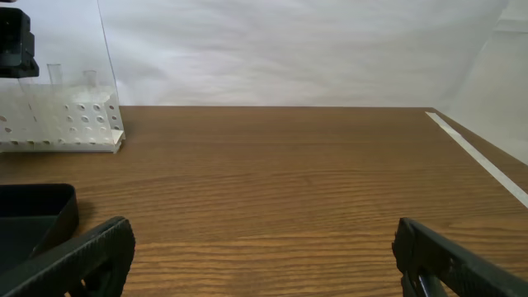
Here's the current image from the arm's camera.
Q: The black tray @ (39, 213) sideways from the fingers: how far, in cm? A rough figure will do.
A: 27 cm to the left, more or less.
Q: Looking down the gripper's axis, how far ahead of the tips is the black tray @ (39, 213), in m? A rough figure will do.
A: Roughly 0.13 m ahead of the tips.
